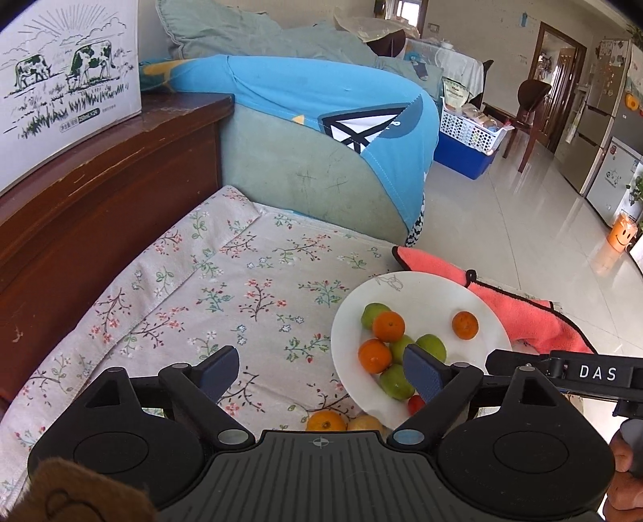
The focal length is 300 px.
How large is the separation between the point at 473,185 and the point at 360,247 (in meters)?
1.428

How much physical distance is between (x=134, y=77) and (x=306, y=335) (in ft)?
1.210

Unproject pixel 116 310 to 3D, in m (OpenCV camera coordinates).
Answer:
(-0.211, 0.033, 0.255)

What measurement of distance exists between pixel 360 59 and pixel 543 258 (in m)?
1.377

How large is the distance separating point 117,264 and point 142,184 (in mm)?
94

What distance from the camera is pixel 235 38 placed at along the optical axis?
55.0 centimetres

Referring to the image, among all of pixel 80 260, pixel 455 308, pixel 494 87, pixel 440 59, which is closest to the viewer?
pixel 80 260

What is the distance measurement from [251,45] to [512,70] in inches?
173.28

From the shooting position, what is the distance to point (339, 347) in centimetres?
28.6

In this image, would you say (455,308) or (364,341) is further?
(455,308)

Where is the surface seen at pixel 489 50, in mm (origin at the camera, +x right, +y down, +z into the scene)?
(2401, -3271, 2871)

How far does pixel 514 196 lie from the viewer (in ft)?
4.988

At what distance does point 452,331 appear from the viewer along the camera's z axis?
0.314m

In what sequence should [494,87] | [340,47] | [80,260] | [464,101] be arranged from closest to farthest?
[80,260], [340,47], [464,101], [494,87]

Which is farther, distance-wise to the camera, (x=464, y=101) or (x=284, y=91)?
(x=464, y=101)

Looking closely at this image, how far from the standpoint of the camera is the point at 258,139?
0.407 meters

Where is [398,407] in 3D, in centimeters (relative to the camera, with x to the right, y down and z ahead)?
(6.8, 11.7, 24.7)

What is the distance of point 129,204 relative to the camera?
27.6cm

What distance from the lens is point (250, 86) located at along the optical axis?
352mm

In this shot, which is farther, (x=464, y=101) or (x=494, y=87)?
(x=494, y=87)

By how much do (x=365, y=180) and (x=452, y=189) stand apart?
1225 millimetres

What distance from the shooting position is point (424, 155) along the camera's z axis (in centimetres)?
36.0

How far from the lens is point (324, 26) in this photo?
1.038m
